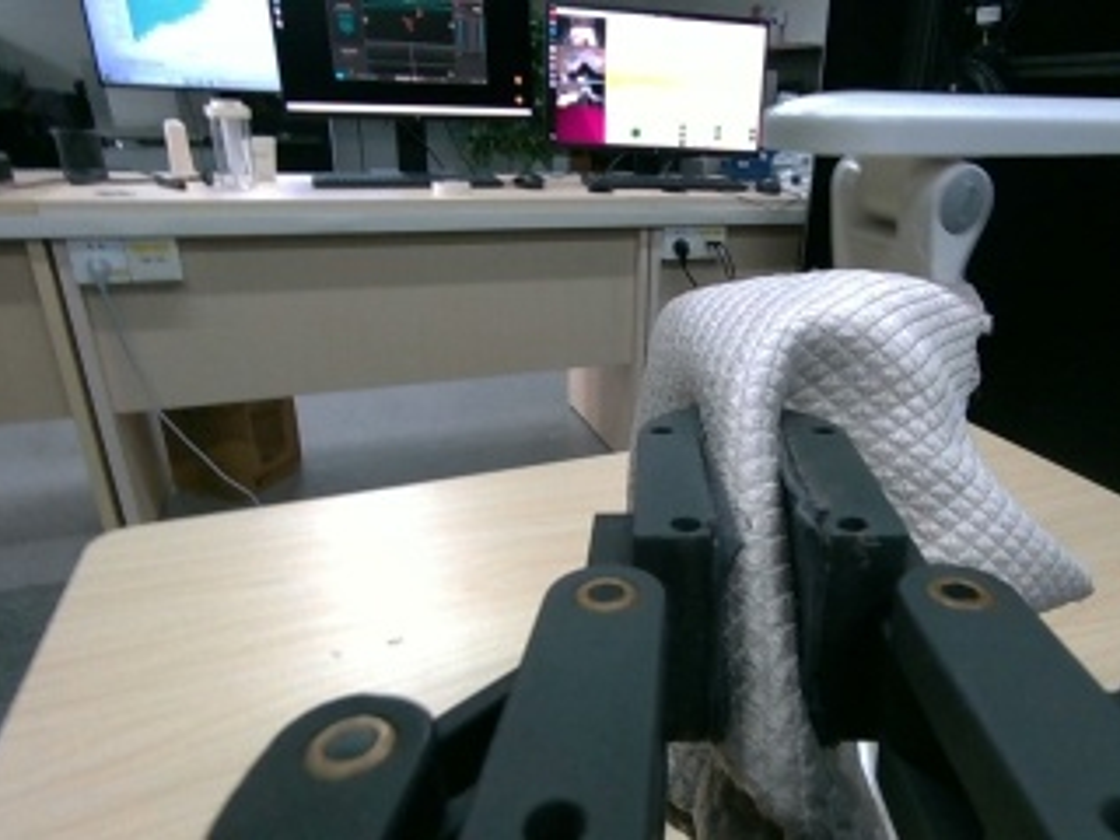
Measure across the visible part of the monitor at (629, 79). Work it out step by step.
Real size ≈ 59.4 cm
Edges: (547, 74), (760, 88)
Apparent size = √((760 − 547)² + (88 − 74)²) = 213 px
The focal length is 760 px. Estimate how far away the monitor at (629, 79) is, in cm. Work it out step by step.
Distance = focal length × real size / apparent size = 760 × 59.4 / 213 = 211.9 cm
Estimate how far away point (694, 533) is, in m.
0.08
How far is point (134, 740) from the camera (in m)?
0.38
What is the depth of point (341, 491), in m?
1.97
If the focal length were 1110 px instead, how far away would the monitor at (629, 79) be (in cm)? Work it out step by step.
Distance = focal length × real size / apparent size = 1110 × 59.4 / 213 = 309.5 cm
